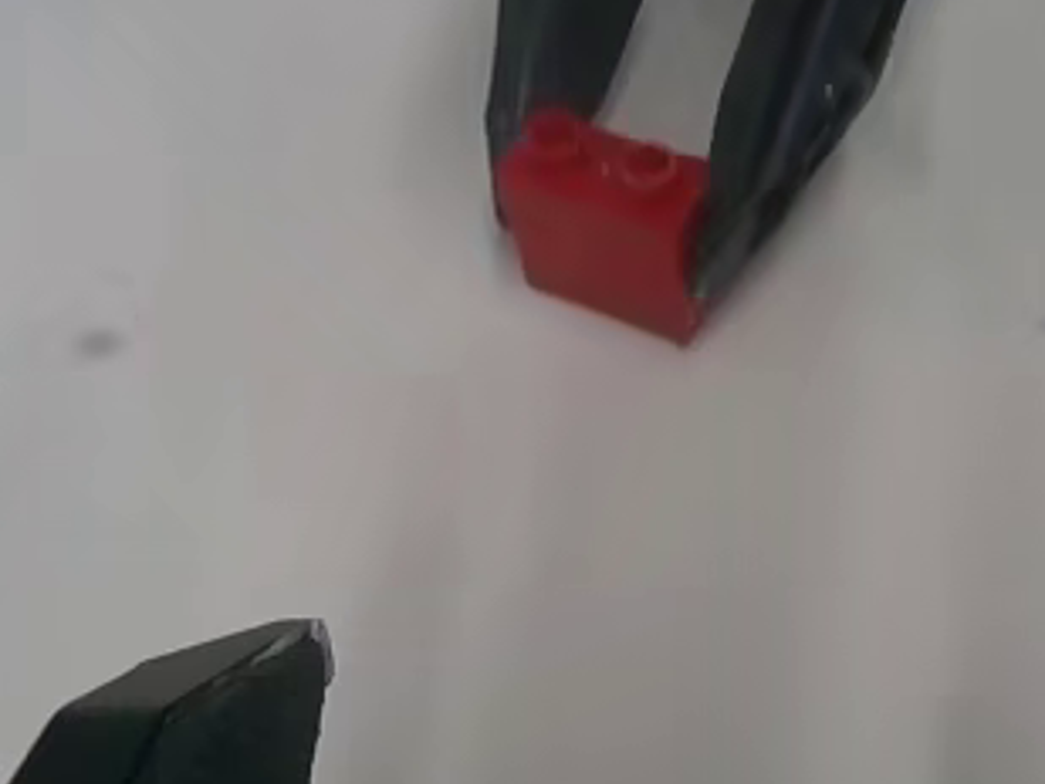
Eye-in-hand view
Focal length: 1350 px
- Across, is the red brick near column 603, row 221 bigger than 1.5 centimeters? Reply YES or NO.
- YES
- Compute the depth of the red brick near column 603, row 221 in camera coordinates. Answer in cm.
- 21.2 centimeters
